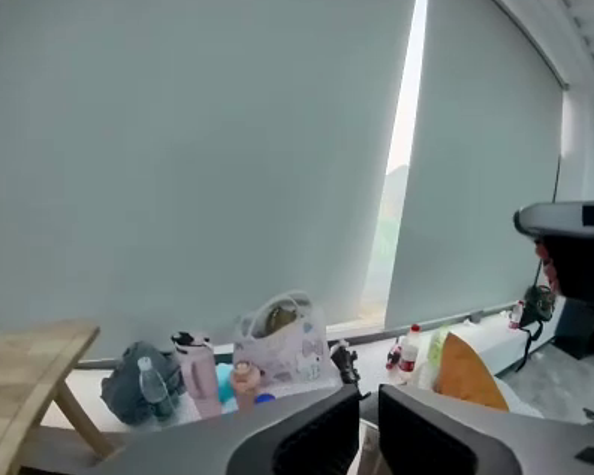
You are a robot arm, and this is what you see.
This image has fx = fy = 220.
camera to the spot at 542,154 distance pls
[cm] 98.0
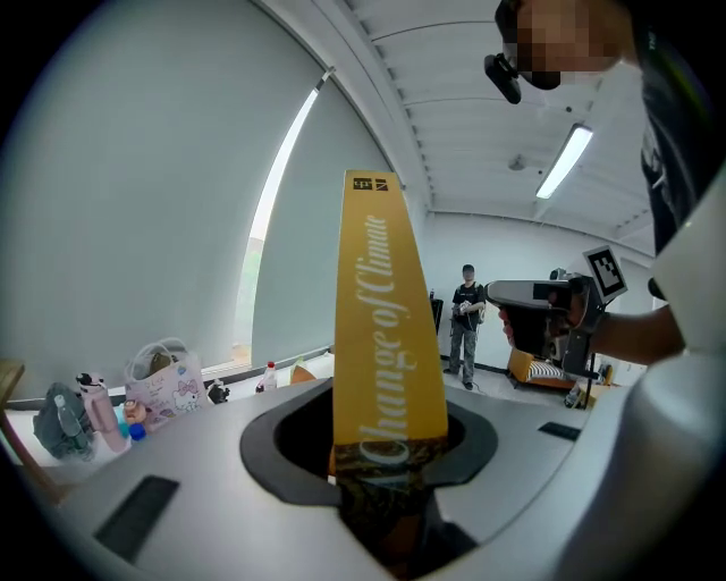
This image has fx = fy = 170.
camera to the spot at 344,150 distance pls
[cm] 109.1
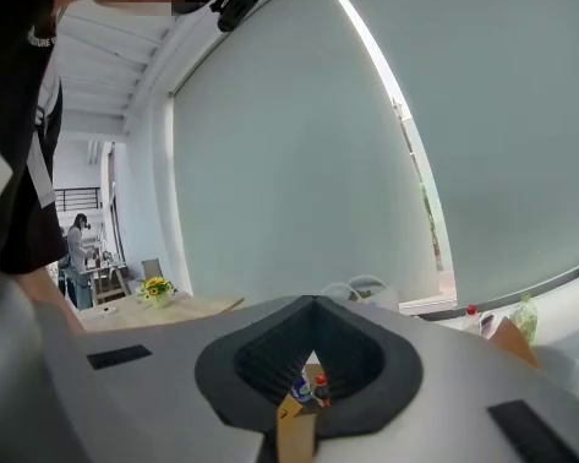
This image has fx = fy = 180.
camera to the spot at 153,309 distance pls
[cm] 95.2
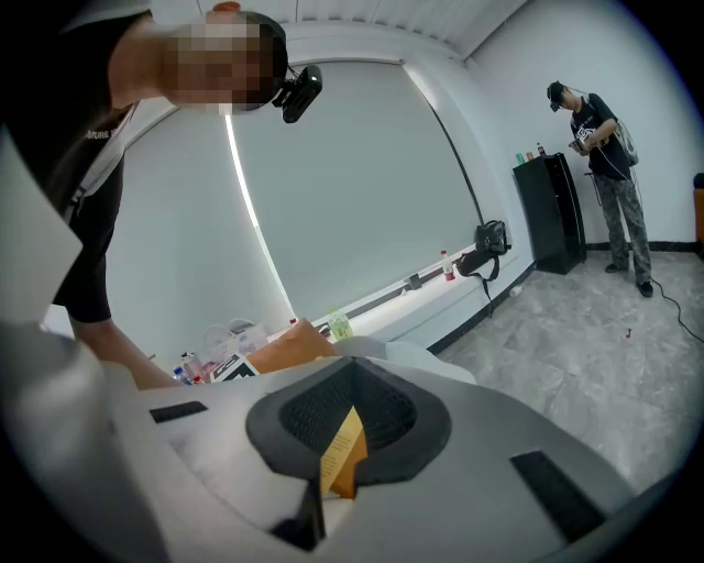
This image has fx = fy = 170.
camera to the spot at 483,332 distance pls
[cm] 91.6
